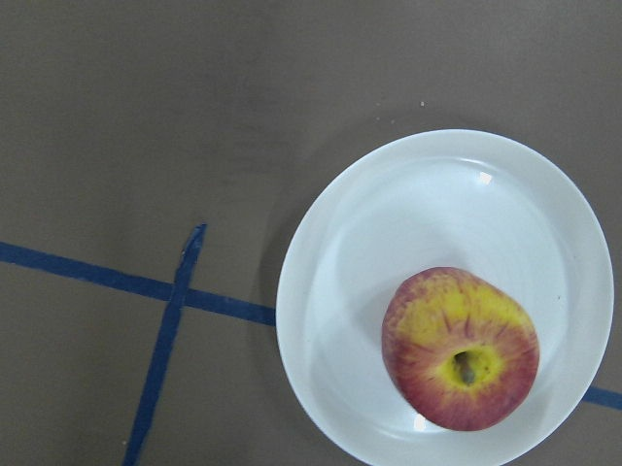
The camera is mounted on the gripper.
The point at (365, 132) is 0.000 meters above the work surface.
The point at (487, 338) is 0.060 meters above the work surface.
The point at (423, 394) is 0.051 meters above the work surface.
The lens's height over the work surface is 0.247 meters.
